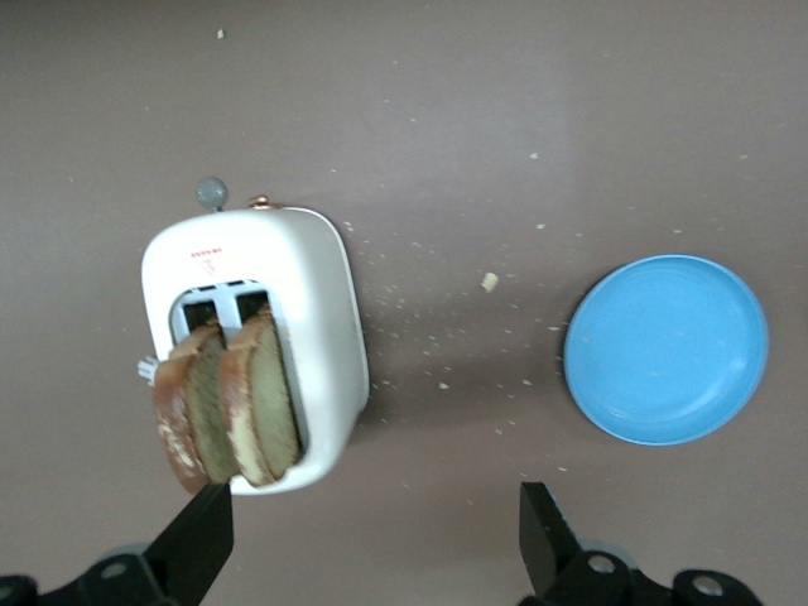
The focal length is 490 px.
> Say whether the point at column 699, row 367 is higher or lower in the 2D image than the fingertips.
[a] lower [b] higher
b
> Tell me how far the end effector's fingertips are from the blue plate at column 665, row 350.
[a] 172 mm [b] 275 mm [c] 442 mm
c
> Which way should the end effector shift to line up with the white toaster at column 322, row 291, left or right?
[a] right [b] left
b
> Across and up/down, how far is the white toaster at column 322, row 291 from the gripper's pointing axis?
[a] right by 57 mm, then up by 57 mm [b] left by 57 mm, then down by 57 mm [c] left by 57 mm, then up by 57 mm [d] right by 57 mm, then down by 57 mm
c
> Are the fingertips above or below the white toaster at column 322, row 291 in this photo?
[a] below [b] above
a
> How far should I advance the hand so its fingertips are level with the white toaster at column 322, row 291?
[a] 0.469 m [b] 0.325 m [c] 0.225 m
c
